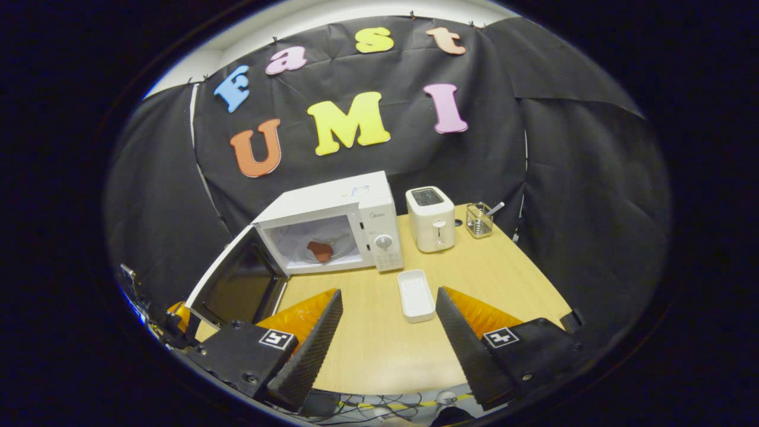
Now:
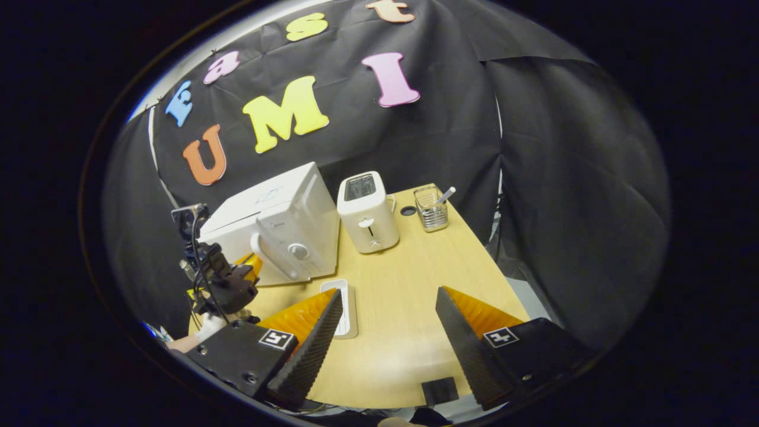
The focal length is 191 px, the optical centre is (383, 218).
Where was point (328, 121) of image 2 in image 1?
[389, 138]
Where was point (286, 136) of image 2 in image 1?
[348, 144]
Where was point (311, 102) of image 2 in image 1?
[376, 117]
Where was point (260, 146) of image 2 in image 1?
[320, 149]
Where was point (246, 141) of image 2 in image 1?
[306, 141]
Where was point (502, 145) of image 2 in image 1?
[526, 175]
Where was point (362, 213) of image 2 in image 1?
[437, 216]
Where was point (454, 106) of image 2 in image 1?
[492, 138]
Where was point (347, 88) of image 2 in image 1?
[408, 110]
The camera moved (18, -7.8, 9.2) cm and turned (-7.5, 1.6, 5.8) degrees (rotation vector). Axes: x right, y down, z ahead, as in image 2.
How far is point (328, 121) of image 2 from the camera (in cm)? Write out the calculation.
In image 1: (389, 138)
Lens distortion: too large to triangulate
Estimated depth ≈ 64.1 cm
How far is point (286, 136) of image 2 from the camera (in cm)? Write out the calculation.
In image 1: (348, 144)
Lens distortion: too large to triangulate
Estimated depth ≈ 65.3 cm
